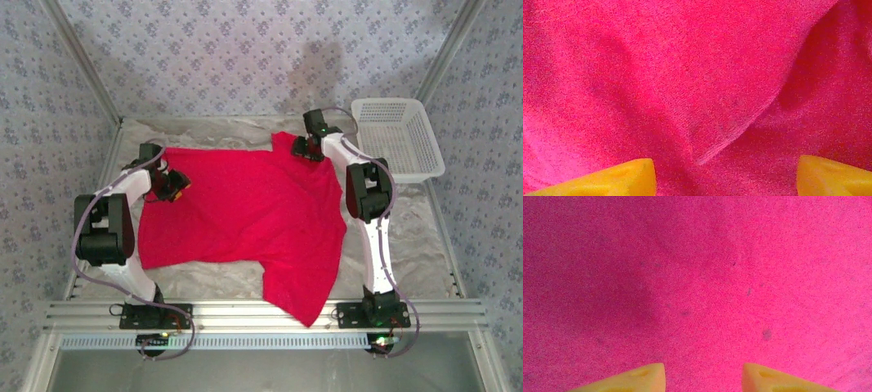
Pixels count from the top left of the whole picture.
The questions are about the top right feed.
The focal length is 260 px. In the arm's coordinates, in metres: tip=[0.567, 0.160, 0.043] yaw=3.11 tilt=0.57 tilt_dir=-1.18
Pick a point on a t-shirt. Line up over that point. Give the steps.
T-shirt: at (729, 77)
Going straight down, the gripper lands at: (736, 158)
Offset right in the picture ≈ -0.002 m
Offset up in the picture ≈ 0.034 m
Picture right, in the arm's axes = (cos(yaw), sin(yaw)) = (cos(3.11), sin(3.11)) = (-1.000, 0.032)
Picture up, in the arm's axes = (-sin(yaw), cos(yaw)) = (-0.032, -1.000)
Move = offset right × picture right + offset up × picture up = -0.002 × (-1.000, 0.032) + 0.034 × (-0.032, -1.000) = (0.001, -0.034) m
New position = tip + move = (0.567, 0.160) + (0.001, -0.034) = (0.568, 0.126) m
Distance to move = √(0.001² + (-0.034)²) = 0.034 m
Lined up to begin with (within 0.02 m)? 0.034 ≥ 0.02, so no
